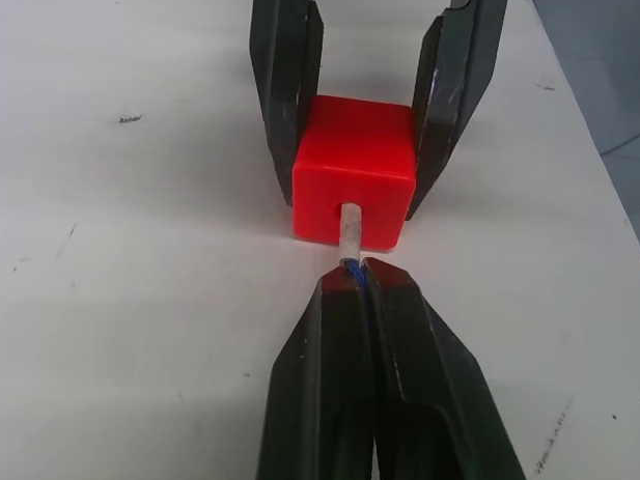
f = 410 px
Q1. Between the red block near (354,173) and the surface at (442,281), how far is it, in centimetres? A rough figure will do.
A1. Approximately 4 cm.

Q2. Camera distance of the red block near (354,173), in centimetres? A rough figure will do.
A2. Approximately 9 cm.

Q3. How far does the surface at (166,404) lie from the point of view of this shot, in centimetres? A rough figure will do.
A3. Approximately 9 cm.

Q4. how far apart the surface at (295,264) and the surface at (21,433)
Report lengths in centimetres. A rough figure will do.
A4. Approximately 7 cm.

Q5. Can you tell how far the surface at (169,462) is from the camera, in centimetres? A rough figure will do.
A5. Approximately 8 cm.

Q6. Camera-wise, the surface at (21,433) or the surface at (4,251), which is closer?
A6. The surface at (21,433).

